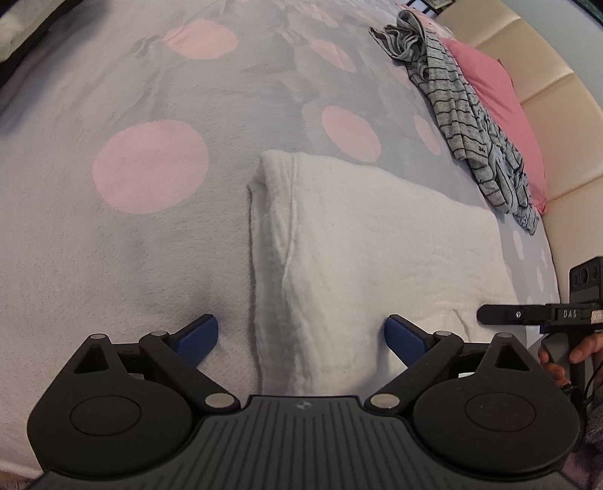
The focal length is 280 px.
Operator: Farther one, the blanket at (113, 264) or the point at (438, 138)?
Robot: The point at (438, 138) is farther.
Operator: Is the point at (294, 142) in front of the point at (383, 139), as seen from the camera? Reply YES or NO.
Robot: YES
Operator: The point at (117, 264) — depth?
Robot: 12.3 centimeters, roughly.
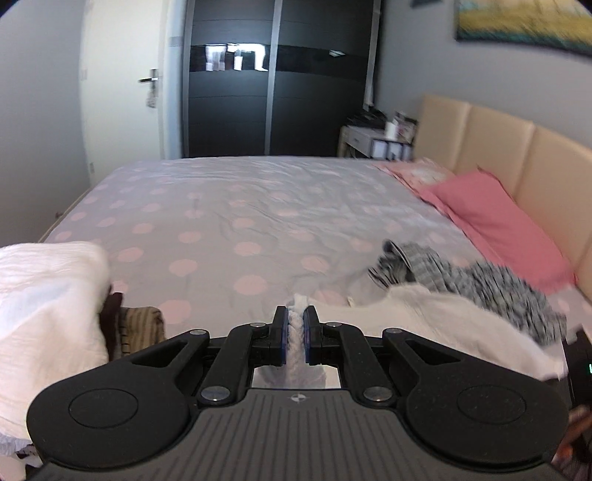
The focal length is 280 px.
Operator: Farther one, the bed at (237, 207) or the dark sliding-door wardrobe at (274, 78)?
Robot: The dark sliding-door wardrobe is farther.
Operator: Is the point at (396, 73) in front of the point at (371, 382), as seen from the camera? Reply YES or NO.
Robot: NO
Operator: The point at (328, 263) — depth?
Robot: 71.6 centimeters, roughly.
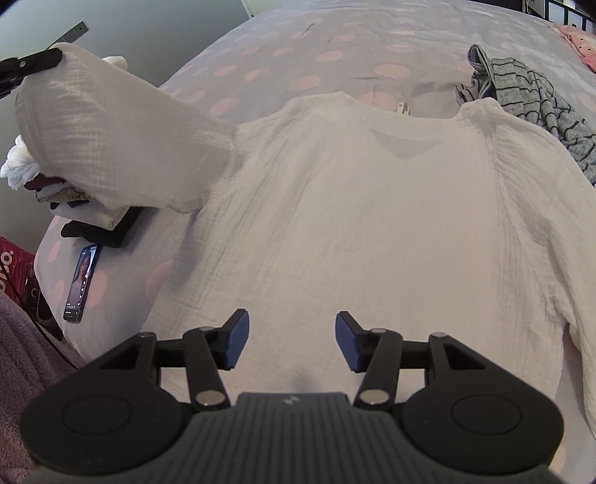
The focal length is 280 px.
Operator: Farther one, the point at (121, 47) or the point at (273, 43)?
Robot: The point at (121, 47) is farther.
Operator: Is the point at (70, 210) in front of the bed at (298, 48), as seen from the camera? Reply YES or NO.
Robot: YES
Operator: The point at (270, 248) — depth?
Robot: 32.2 centimeters, roughly.
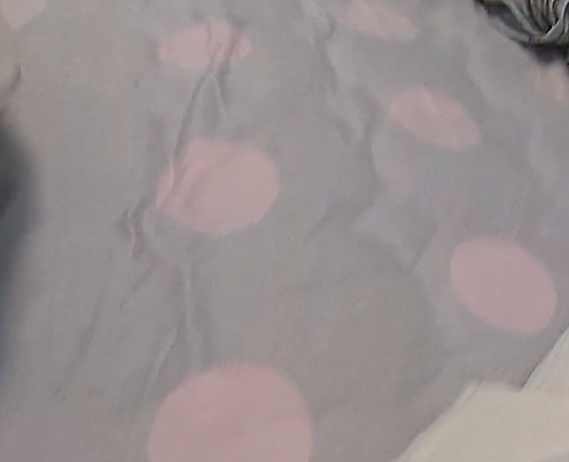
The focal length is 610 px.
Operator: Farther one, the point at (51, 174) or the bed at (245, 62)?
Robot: The bed at (245, 62) is farther.
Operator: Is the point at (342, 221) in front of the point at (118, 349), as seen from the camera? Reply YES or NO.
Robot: NO
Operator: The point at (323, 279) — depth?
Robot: 32.0 centimeters, roughly.
